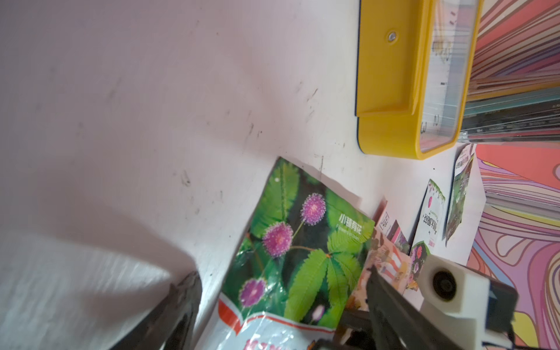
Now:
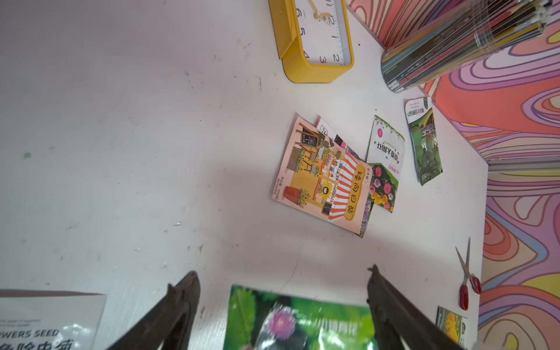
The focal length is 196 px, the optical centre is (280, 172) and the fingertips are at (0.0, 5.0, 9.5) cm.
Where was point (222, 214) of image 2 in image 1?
out of view
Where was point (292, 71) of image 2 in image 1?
[372, 141]
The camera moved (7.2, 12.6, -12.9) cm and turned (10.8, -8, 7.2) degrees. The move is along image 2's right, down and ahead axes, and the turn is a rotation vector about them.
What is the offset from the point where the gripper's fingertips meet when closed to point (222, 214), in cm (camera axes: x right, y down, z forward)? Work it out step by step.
Match in image 1: out of view, so can't triangulate
Depth ≈ 22.4 cm
Right of the camera ≈ -6.7 cm
Down from the camera ≈ 4.5 cm
Offset = (right, down, depth) - fingertips = (-6.7, 4.5, 22.4) - (0.0, 5.0, 9.5) = (-6.7, -0.5, 12.9) cm
If I closed now, would that point be between the fingertips? no
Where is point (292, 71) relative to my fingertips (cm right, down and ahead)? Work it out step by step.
Match in image 1: (372, 141)
Lens distortion: small
With the camera's turn undone = (372, 141) rotated by (-10.8, 8, -7.2) degrees = (403, 163)
Parallax in x = 403 - 292 = 111 px
Pixels from centre = 403 - 280 = 123 px
Depth = (focal length * move right - pixels from centre * move ahead) / parallax = (196 * 7.2 - 123 * (-12.9)) / 111 = (1411.2 - (-1586.7)) / 111 = 2997.9 / 111 = 27.0 cm
Right of the camera ≈ 1.6 cm
Down from the camera ≈ -13.0 cm
Offset = (right, down, depth) - fingertips = (1.6, -13.0, 27.0) - (0.0, 5.0, 9.5) = (1.6, -18.0, 17.5) cm
If I closed now, would that point be between the fingertips? no
